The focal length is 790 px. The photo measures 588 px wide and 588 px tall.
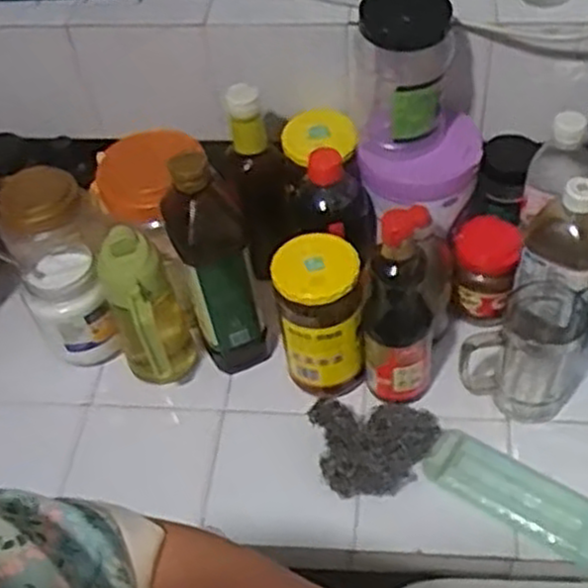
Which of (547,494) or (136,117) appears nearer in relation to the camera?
(547,494)

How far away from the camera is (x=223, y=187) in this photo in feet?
2.869

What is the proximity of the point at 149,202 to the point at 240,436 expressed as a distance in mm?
261

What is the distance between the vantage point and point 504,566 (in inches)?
28.41

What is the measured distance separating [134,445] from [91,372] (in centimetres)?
11.0

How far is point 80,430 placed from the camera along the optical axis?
34.72 inches

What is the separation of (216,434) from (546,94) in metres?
0.506

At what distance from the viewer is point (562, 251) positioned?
74.9 cm

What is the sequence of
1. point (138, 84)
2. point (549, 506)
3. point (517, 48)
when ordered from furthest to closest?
point (138, 84)
point (517, 48)
point (549, 506)

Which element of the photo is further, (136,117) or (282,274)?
(136,117)

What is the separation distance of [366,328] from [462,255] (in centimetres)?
14.3

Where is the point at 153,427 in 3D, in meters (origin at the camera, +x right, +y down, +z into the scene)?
(-0.153, 0.146, 0.862)

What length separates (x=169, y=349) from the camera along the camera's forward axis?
866mm

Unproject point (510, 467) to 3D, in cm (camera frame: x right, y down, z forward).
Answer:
(21.4, 17.2, 76.4)

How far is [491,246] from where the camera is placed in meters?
0.823

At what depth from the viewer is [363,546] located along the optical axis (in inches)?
29.26

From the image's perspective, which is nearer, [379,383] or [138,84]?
[379,383]

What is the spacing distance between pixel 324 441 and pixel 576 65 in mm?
464

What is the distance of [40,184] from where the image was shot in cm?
88.5

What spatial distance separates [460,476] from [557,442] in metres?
0.113

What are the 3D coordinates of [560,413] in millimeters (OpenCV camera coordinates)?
(276, 123, 800)

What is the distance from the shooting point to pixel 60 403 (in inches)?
35.61

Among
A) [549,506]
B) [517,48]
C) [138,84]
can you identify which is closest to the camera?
[549,506]
